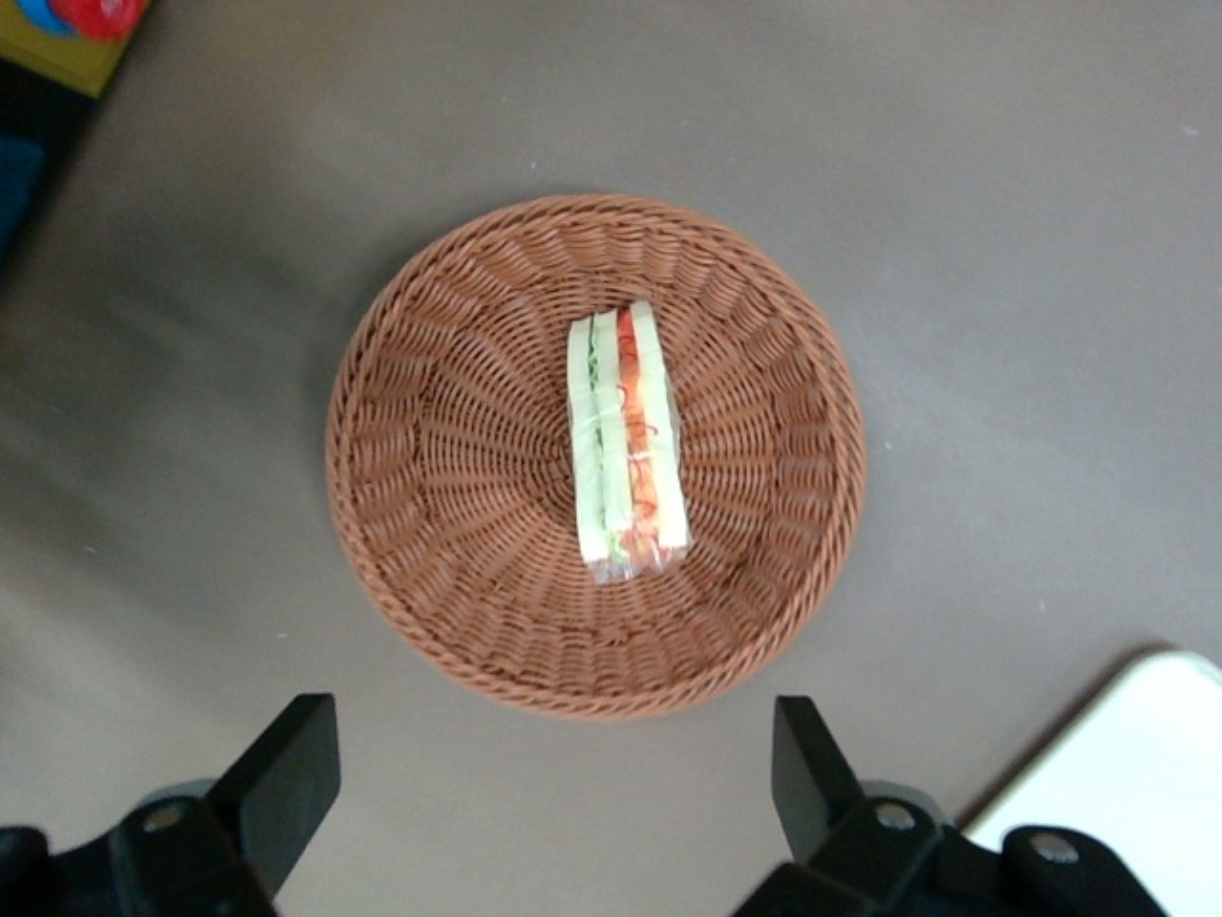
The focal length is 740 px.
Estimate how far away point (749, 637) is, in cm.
42.5
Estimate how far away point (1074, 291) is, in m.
0.43
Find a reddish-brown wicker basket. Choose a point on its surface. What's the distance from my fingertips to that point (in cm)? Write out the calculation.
Where the fingertips would meet: pixel (561, 705), depth ≈ 16.3 cm
Reddish-brown wicker basket: pixel (447, 428), depth ≈ 44.5 cm
Forward = object depth - fingertip depth = 44.5 - 16.3 = 28.2 cm
Right of the fingertips ≈ -8.9 cm
Down from the fingertips ≈ -7.6 cm
Total distance = √(forward² + right² + down²) = √(28.2² + (-8.9)² + (-7.6)²) = 30.5 cm
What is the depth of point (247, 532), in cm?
47.7
